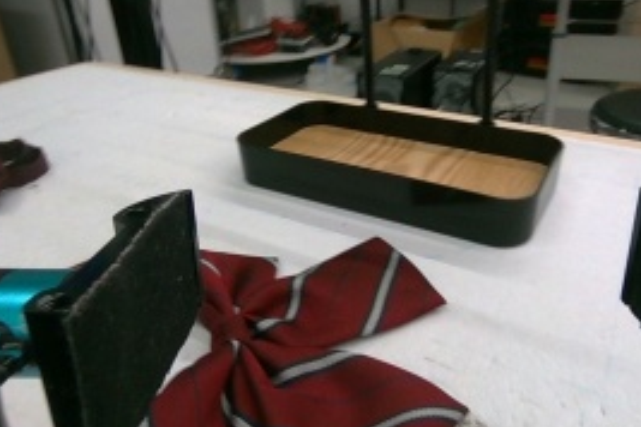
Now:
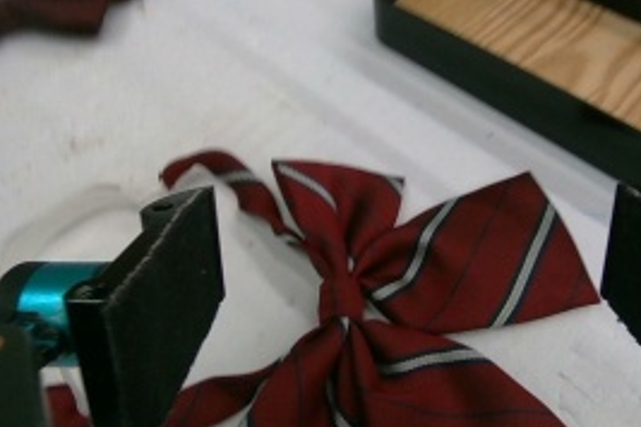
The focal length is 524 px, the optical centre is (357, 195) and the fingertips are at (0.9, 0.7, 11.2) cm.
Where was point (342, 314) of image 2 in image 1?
[232, 339]
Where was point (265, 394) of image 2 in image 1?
[165, 404]
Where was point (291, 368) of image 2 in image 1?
[189, 380]
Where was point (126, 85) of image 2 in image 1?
[19, 238]
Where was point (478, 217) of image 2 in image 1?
[340, 265]
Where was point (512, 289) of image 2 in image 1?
[373, 307]
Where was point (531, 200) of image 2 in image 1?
[381, 250]
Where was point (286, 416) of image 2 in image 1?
[185, 420]
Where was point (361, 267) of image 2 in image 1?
[246, 310]
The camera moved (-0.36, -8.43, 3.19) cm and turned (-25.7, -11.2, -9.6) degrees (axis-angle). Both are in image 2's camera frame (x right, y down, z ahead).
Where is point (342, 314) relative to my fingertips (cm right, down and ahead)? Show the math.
Same point in image 1: (232, 339)
Lens distortion: small
Without the rotation = (232, 339) rotated by (25.7, 11.2, 9.6) degrees = (337, 86)
Disparity in y = 86 - 314 = -228 px
Pixels from centre = 86 - 195 = -109 px
Depth = (focal length * move down - pixels from centre * move ahead) / disparity = (524 * (-8.43) - (-109) * 3.19) / (-228) = (-4417.32 - (-347.71)) / (-228) = -4069.61 / (-228) = 17.8 cm
Right of the camera = (x - centre x) * depth / focal length = (342 - 357) * 17.8 / 524 = -0.5 cm
Down from the camera = (y - centre y) * depth / focal length = (314 - 195) * 17.8 / 524 = 4.0 cm
From the fingertips = (right, down, depth) - fingertips = (-0.5, 4.0, 17.8) - (0.9, 0.7, 11.2) = (-1.4, 3.3, 6.6) cm
Would closing now pinch that exact spot? no
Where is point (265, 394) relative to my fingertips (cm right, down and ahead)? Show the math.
Same point in image 1: (165, 404)
Lens distortion: small
Without the rotation = (165, 404) rotated by (25.7, 11.2, 9.6) degrees = (274, 132)
Disparity in y = 132 - 394 = -262 px
Pixels from centre = 132 - 195 = -63 px
Depth = (focal length * move down - pixels from centre * move ahead) / disparity = (524 * (-8.43) - (-63) * 3.19) / (-262) = (-4417.32 - (-200.97)) / (-262) = -4216.35 / (-262) = 16.1 cm
Right of the camera = (x - centre x) * depth / focal length = (265 - 357) * 16.1 / 524 = -2.8 cm
Down from the camera = (y - centre y) * depth / focal length = (394 - 195) * 16.1 / 524 = 6.1 cm
From the fingertips = (right, down, depth) - fingertips = (-2.8, 6.1, 16.1) - (0.9, 0.7, 11.2) = (-3.7, 5.4, 4.9) cm
Would closing now pinch that exact spot? no
